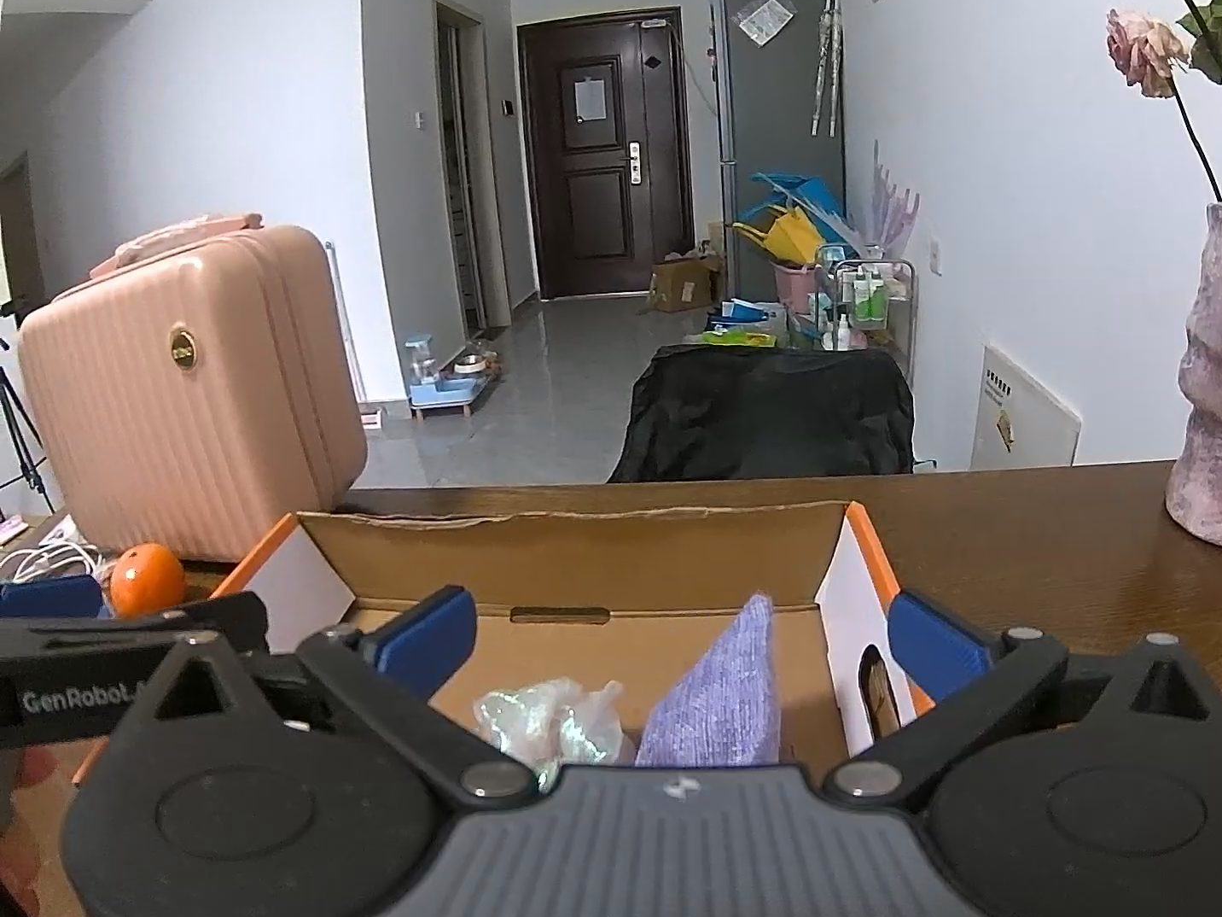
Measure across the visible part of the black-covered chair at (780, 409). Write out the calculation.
True span ≈ 49.1 cm
Edge pixels: (629, 414), (913, 406)
Span in the image = √((913 − 629)² + (414 − 406)²) = 284 px
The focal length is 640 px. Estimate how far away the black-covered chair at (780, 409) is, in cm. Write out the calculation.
Distance = focal length × true span / span in the image = 640 × 49.1 / 284 = 110.6 cm
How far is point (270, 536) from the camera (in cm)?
30.1
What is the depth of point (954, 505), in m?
0.429
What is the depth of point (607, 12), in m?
3.610
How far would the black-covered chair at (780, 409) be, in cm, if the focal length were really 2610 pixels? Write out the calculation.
Distance = focal length × true span / span in the image = 2610 × 49.1 / 284 = 451.2 cm
